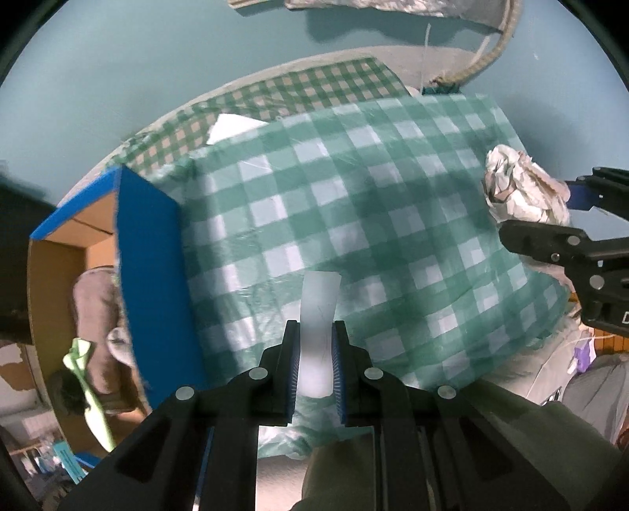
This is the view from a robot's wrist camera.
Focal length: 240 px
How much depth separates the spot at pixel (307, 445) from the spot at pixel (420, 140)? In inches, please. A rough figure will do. 2
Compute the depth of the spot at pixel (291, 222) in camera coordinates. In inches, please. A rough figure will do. 10
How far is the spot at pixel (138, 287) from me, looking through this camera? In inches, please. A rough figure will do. 6
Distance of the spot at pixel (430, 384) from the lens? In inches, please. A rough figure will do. 9
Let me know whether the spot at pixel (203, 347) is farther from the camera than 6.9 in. yes
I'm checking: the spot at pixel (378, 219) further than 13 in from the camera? no
